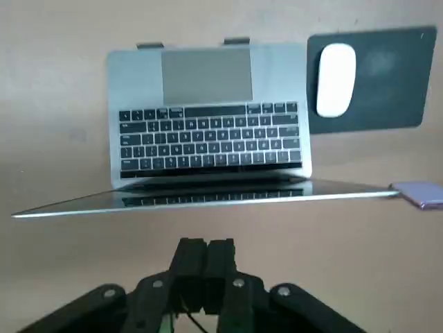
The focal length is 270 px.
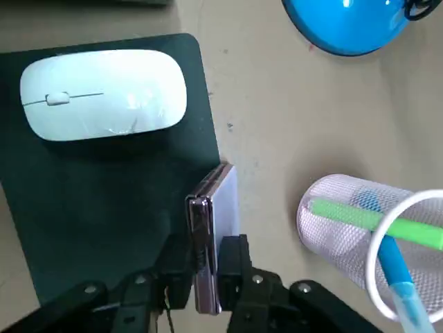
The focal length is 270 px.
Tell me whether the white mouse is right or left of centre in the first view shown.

right

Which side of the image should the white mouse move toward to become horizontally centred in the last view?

right

